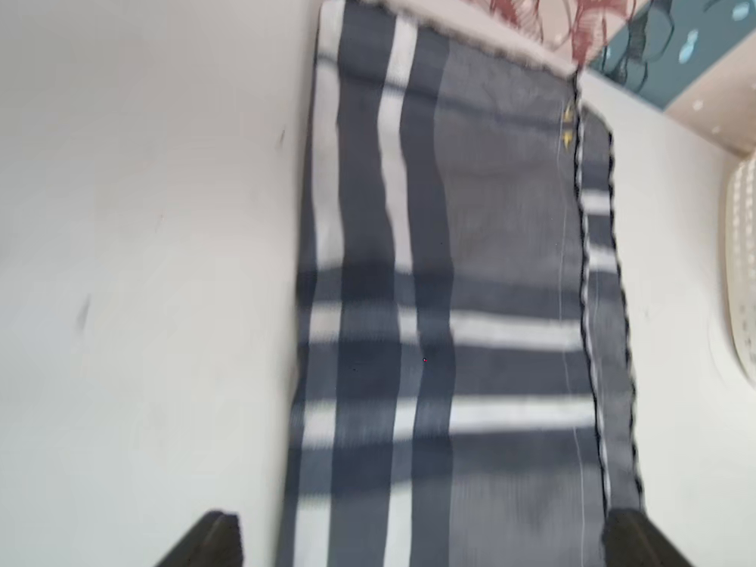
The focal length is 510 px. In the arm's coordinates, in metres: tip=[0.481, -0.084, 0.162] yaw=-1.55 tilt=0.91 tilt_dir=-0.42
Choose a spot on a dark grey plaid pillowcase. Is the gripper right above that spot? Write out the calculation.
Dark grey plaid pillowcase: at (460, 457)
Spot straight below the gripper: (261, 470)
Error right in the picture ≈ 0.100 m
Error up in the picture ≈ 0.002 m
Picture right, in the arm's axes = (cos(yaw), sin(yaw)) = (cos(-1.55), sin(-1.55)) = (0.021, -1.000)
Picture up, in the arm's axes = (-sin(yaw), cos(yaw)) = (1.000, 0.021)
Move = error right × picture right + error up × picture up = 0.100 × (0.021, -1.000) + 0.002 × (1.000, 0.021) = (0.004, -0.100) m
Goal = tip + move = (0.481, -0.084) + (0.004, -0.100) = (0.485, -0.184) m
Length of the move = √(0.004² + (-0.100)²) = 0.100 m
Lined up (within 0.02 m)? 0.100 ≥ 0.02, so no
